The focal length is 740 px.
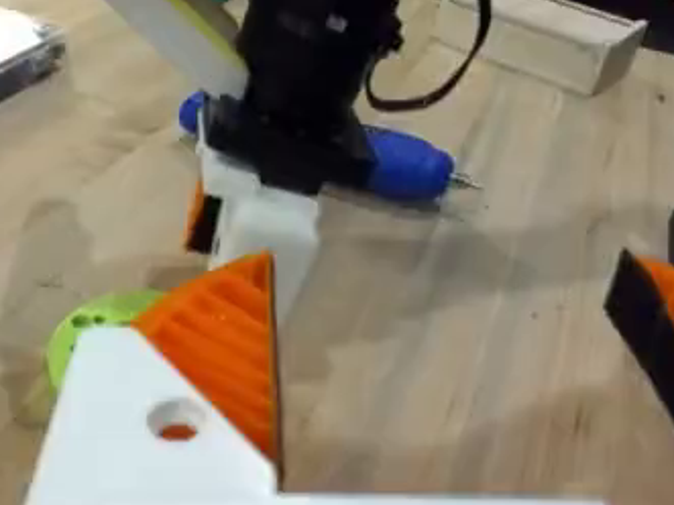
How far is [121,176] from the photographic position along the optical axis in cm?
50.5

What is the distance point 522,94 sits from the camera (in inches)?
28.46

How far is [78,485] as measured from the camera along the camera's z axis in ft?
0.299

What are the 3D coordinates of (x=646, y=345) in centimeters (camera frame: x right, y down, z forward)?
(6.2, 1.9, 15.7)

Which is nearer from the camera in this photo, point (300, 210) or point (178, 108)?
point (300, 210)

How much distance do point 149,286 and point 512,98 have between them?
0.435 m

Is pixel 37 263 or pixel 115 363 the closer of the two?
pixel 115 363

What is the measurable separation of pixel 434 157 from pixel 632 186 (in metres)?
0.184

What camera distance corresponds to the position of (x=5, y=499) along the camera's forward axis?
299 millimetres

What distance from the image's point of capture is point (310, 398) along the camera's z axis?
374 mm

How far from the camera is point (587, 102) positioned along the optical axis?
0.731m

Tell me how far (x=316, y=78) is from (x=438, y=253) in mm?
223

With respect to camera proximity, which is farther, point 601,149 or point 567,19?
point 567,19

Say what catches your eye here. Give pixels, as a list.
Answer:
- ring [70,345]

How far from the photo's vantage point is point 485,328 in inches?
17.34

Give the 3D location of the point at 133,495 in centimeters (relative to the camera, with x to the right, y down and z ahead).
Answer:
(-2.5, 3.0, 9.0)

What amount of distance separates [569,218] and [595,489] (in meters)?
0.239

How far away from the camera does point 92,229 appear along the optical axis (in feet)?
1.482
